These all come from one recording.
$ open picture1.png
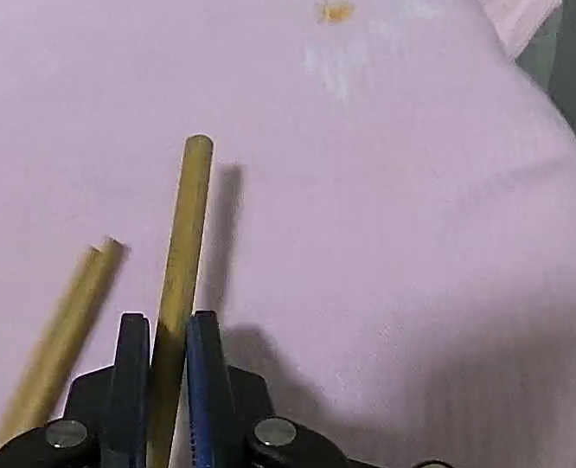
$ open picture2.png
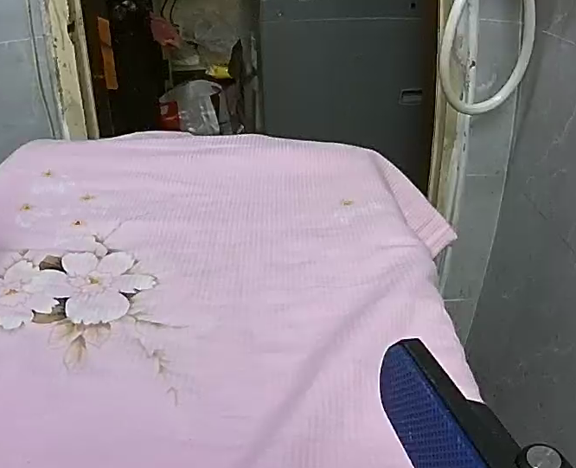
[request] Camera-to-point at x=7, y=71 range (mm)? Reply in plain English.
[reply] 843 mm, roughly.
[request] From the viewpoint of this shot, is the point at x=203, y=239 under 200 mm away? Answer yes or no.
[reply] no
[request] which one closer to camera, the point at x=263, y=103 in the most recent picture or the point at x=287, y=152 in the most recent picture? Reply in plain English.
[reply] The nearer one is the point at x=287, y=152 in the most recent picture.
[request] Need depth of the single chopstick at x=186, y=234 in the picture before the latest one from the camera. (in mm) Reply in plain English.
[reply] Approximately 132 mm.
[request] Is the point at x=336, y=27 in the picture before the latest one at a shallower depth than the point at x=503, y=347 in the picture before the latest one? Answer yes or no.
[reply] no
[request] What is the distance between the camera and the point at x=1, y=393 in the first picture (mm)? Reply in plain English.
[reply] Close to 138 mm.
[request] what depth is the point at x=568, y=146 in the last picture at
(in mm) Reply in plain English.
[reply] Close to 752 mm.
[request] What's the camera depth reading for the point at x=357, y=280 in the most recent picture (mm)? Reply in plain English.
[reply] I'd estimate 429 mm.
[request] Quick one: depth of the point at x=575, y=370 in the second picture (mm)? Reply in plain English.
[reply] I'd estimate 739 mm.
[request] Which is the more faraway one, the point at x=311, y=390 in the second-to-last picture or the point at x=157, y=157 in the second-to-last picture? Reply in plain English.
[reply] Farther: the point at x=157, y=157 in the second-to-last picture
